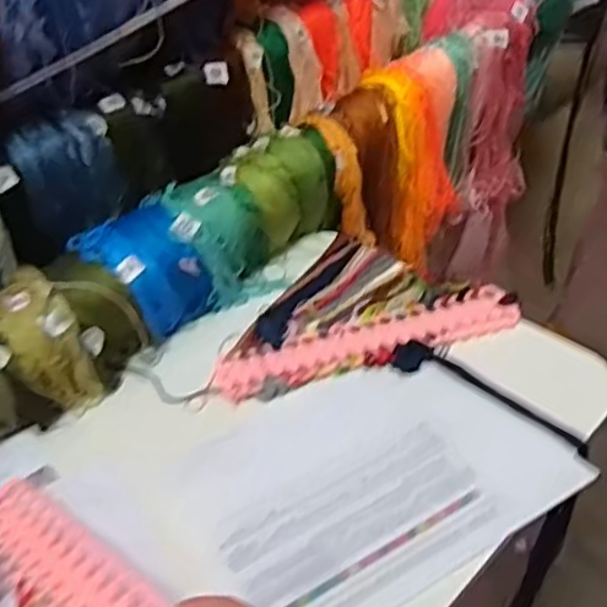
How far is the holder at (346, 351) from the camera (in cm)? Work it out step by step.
Edge pixels: (209, 384), (517, 304)
Actual span ≈ 30.4 cm
Span in the image = √((517 - 209)² + (384 - 304)²) = 318 px
Focal length ≈ 720 px
Depth = focal length × actual span / span in the image = 720 × 30.4 / 318 = 68.8 cm
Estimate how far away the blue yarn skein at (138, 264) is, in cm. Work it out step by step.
Edge pixels: (108, 220), (180, 328)
Actual span ≈ 12.9 cm
Span in the image = √((180 - 108)² + (328 - 220)²) = 130 px
Depth = focal length × actual span / span in the image = 720 × 12.9 / 130 = 71.4 cm
